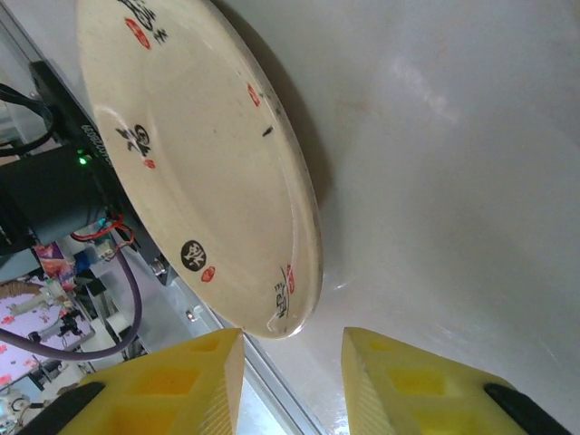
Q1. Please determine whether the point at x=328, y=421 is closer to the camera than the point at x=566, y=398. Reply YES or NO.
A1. NO.

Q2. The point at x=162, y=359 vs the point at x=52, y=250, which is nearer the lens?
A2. The point at x=162, y=359.

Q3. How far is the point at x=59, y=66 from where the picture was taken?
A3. 257 mm.

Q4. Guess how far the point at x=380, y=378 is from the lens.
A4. 66 mm.

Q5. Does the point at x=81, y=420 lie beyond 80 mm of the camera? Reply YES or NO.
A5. NO.

